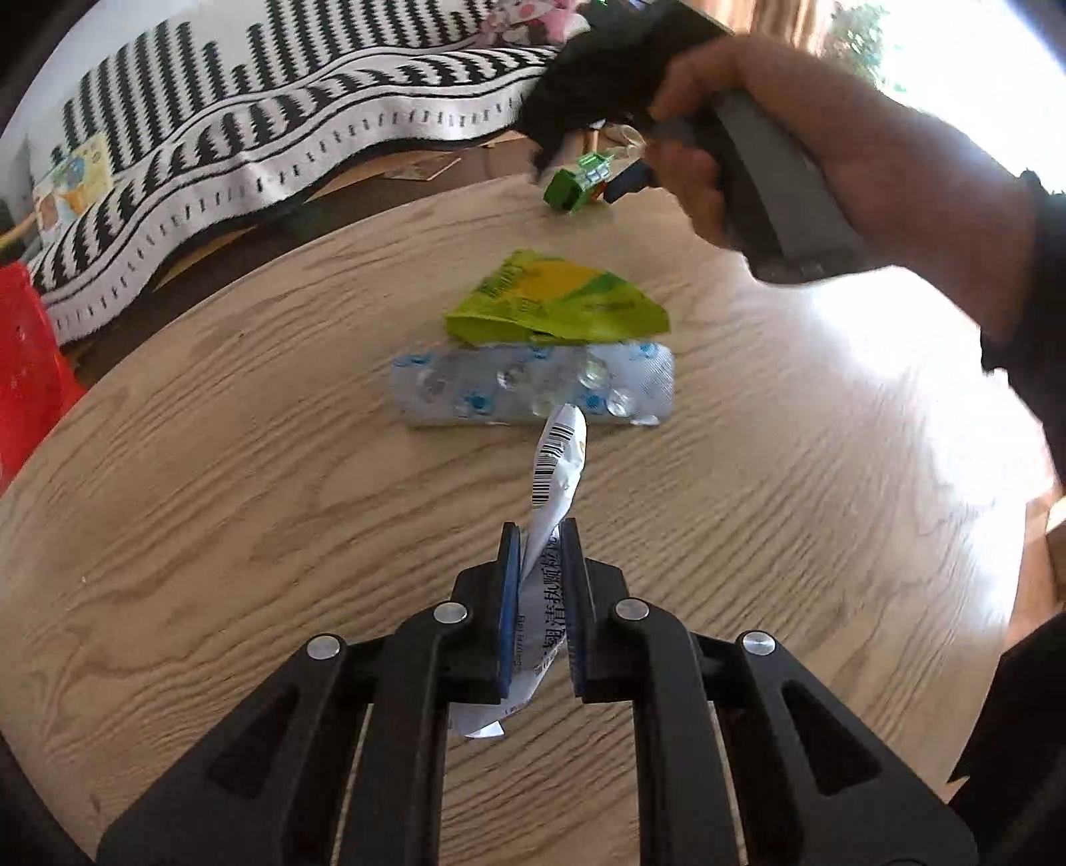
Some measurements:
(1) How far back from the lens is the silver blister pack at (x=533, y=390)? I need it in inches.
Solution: 5.9in
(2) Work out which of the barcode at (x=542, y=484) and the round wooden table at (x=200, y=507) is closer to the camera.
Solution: The barcode
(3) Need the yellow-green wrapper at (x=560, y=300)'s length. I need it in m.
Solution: 0.070m
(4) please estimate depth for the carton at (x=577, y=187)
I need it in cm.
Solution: 24.9cm
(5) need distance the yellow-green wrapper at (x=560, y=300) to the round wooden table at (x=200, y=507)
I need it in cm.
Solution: 18.3cm
